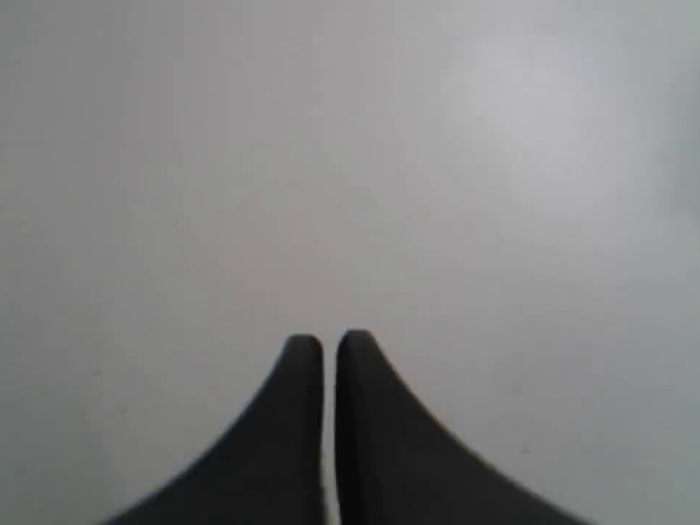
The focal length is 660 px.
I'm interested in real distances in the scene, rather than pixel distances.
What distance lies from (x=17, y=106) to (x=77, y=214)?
0.04m

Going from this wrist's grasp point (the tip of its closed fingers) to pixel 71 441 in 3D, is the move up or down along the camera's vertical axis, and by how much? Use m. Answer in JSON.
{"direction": "down", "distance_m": 0.033}

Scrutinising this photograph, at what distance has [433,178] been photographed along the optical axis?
216mm

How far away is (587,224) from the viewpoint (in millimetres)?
218

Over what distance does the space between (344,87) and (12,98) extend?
10.9 cm

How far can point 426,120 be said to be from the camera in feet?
0.71

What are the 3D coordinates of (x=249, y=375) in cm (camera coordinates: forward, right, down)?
(20.7, -3.1, 3.5)

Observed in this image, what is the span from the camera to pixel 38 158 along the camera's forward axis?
0.681 feet

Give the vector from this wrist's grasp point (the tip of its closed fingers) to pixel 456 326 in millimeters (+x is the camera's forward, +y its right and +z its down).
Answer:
(89, 38, -2)

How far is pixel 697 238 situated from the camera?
0.22 m

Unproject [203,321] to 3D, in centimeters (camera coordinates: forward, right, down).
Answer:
(20.7, -4.7, 1.9)

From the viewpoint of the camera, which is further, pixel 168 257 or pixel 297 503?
pixel 168 257

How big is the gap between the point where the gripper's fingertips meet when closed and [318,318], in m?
0.09

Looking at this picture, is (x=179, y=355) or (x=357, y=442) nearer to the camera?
(x=357, y=442)

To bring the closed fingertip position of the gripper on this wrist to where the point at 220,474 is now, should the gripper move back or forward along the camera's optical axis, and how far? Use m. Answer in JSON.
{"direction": "back", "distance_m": 0.051}

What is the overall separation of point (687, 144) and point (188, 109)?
6.54 inches

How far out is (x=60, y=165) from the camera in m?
0.21

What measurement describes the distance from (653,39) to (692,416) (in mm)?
125

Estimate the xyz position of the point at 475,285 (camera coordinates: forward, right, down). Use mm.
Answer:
(213, 40, 7)

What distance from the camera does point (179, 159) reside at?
0.21m

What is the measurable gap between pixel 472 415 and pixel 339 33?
13.2 centimetres

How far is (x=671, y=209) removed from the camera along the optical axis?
0.724ft

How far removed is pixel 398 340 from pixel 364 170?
0.183 ft

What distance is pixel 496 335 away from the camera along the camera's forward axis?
0.698 feet

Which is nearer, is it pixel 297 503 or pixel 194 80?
pixel 297 503
